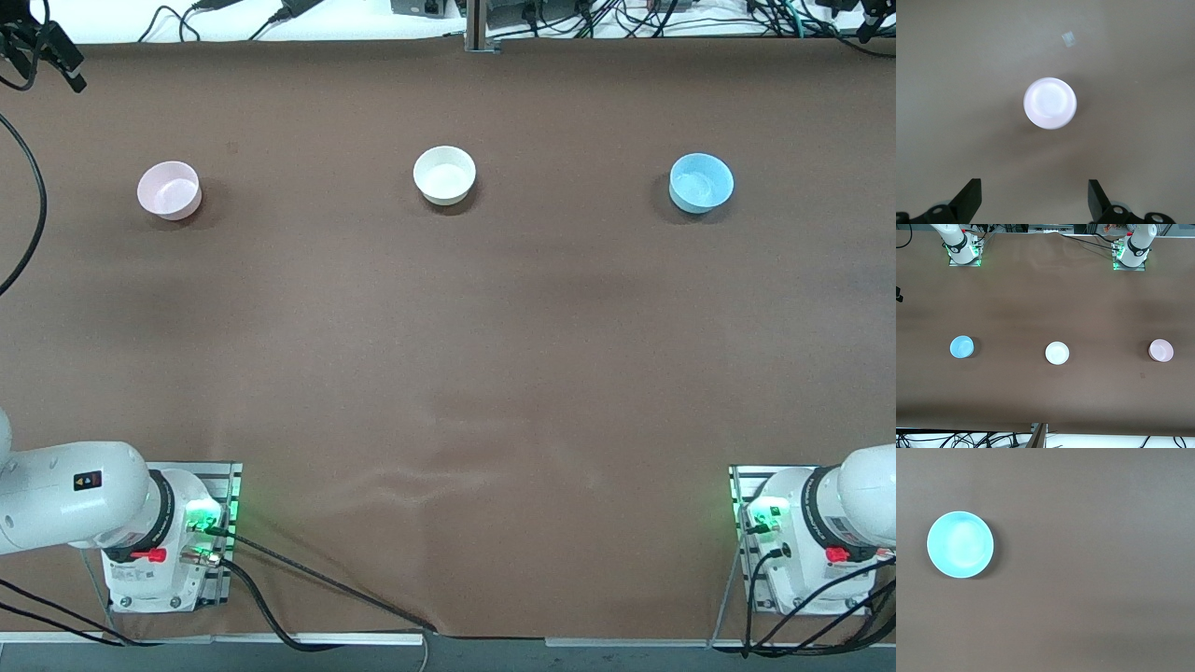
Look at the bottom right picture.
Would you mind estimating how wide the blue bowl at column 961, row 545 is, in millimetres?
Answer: roughly 122 millimetres
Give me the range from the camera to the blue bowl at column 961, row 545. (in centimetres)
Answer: roughly 56.4 centimetres
